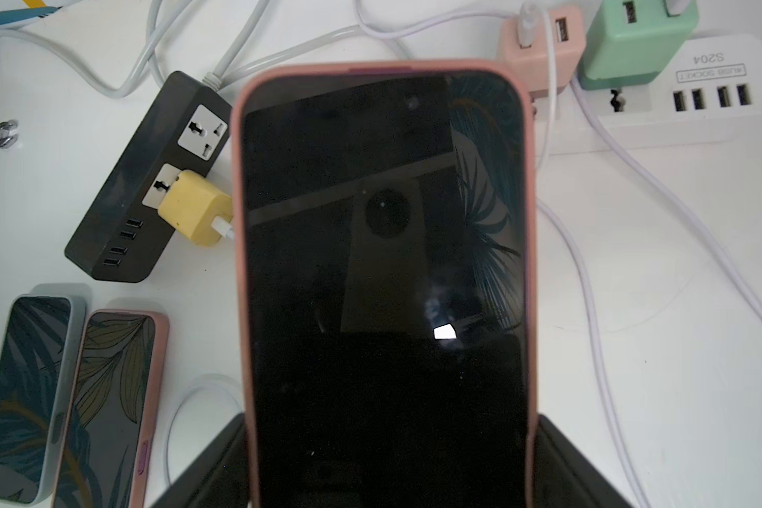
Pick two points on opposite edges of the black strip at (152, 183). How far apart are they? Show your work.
Physical size ≈ 15.7 cm
Endpoints: (96, 279), (210, 88)
Apparent size = √((210 − 96)² + (279 − 88)²) = 222 px
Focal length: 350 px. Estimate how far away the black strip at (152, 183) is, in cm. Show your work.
Depth = focal length × physical size / apparent size = 350 × 15.7 / 222 = 24.8 cm
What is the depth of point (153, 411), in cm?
26.5
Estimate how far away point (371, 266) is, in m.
0.082
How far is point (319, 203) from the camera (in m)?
0.081
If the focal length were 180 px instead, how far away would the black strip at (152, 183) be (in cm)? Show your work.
Depth = focal length × physical size / apparent size = 180 × 15.7 / 222 = 12.7 cm
